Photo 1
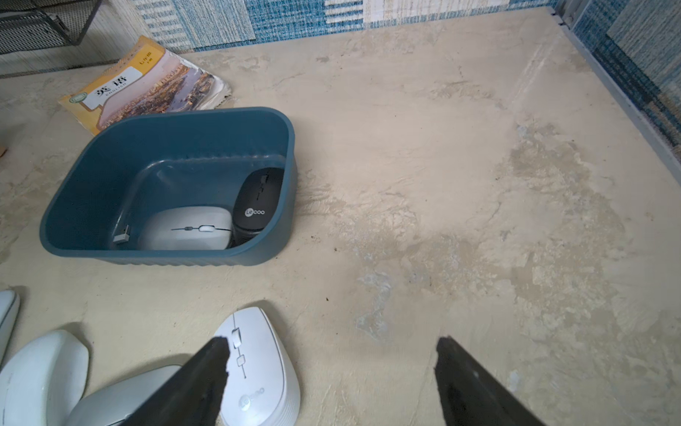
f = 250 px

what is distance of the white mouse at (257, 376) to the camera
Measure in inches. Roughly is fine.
8

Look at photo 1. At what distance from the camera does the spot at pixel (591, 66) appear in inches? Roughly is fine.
14

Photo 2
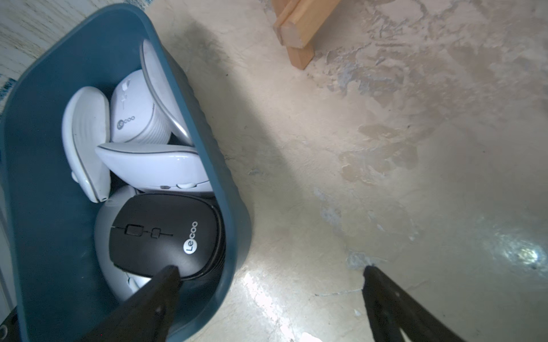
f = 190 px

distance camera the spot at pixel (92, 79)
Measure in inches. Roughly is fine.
7

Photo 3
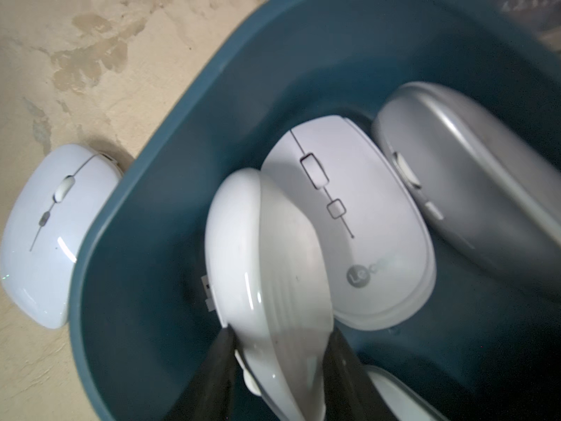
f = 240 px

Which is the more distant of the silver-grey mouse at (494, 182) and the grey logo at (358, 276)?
grey logo

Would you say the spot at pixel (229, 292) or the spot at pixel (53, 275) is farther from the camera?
spot at pixel (53, 275)

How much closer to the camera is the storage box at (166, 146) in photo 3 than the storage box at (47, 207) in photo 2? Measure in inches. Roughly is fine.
4

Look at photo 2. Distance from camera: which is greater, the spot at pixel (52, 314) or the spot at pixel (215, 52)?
spot at pixel (215, 52)

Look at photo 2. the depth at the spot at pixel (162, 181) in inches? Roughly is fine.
6

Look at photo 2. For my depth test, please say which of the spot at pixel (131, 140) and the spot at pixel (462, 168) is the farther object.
spot at pixel (131, 140)

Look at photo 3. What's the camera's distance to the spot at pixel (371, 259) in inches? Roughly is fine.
4

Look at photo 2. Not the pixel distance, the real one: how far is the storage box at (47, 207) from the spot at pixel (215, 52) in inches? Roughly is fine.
8

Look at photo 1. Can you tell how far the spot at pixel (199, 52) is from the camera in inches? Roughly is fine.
18

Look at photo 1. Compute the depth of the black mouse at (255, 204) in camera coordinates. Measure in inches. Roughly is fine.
10

